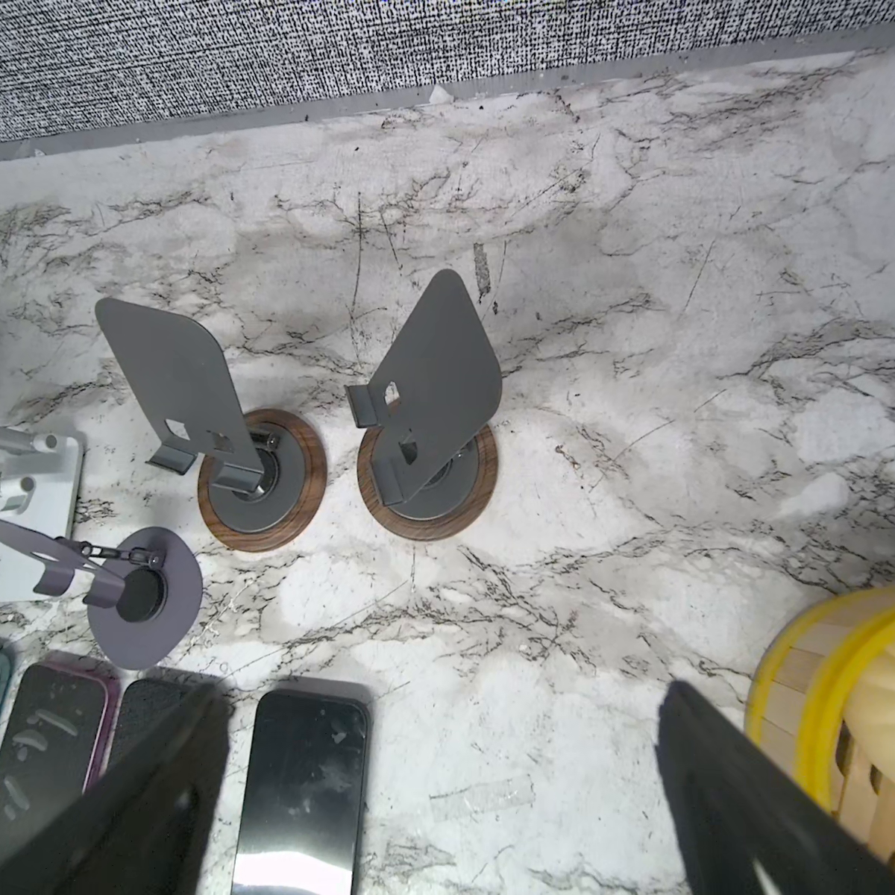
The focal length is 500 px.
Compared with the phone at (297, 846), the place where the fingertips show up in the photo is higher.
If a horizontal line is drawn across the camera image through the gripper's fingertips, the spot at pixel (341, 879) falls below it.
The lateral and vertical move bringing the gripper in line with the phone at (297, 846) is 8.4 cm to the left and 23.8 cm down.
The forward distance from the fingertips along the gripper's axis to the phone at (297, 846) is 9.5 cm.
